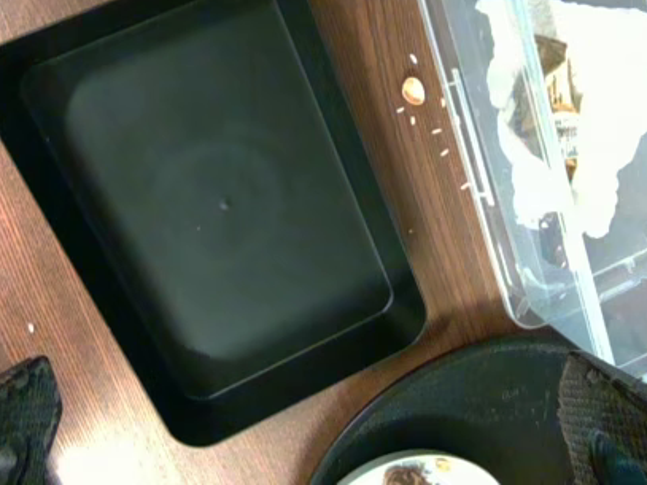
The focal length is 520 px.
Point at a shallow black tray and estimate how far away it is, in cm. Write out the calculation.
Location: (164, 104)
Opposite edges: (69, 259), (360, 142)
Size in the image = √((360 − 69)² + (259 − 142)²) = 314 px
True size ≈ 19.9 cm
Distance from the camera = focal length × true size / size in the image = 520 × 19.9 / 314 = 33.0 cm
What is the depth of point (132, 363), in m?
0.333
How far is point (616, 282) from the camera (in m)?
0.420
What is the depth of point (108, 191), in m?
0.330
